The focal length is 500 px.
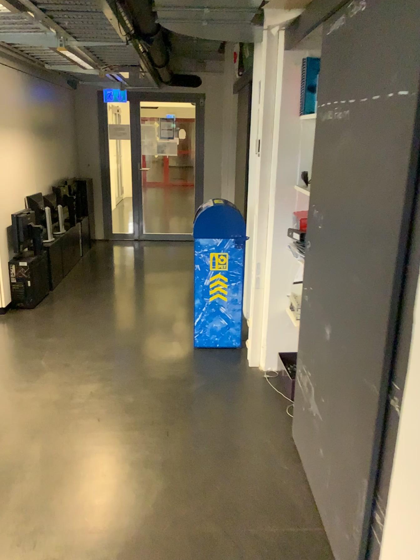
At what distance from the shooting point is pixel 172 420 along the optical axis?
2.80 meters

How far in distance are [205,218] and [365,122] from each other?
78.2 inches

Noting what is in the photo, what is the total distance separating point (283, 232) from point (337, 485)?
1.70 meters

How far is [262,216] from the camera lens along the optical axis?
325 cm

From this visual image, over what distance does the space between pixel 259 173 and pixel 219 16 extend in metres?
1.10

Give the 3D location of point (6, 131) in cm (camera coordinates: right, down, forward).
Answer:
(-172, -126, 420)

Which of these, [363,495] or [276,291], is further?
[276,291]

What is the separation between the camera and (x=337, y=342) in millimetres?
1858

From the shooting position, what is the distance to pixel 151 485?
7.45 ft

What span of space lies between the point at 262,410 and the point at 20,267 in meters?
2.56

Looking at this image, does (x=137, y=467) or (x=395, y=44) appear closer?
(x=395, y=44)

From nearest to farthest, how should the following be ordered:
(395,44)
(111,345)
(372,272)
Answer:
(395,44)
(372,272)
(111,345)

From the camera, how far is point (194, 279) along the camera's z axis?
3.70 metres

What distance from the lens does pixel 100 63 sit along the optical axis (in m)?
4.18

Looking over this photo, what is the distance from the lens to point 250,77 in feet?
12.9

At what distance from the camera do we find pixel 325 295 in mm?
2047

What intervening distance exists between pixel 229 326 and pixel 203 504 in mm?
1629

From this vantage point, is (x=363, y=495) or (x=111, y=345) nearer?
(x=363, y=495)

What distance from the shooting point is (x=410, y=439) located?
1.12 m

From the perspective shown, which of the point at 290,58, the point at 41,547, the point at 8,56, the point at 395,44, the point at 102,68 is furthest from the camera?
the point at 102,68

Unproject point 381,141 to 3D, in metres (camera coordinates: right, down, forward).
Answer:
(0.50, -0.40, 1.44)

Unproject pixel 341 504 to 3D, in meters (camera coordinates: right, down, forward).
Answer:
(0.47, 0.80, 1.80)

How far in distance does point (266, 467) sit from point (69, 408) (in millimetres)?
1182
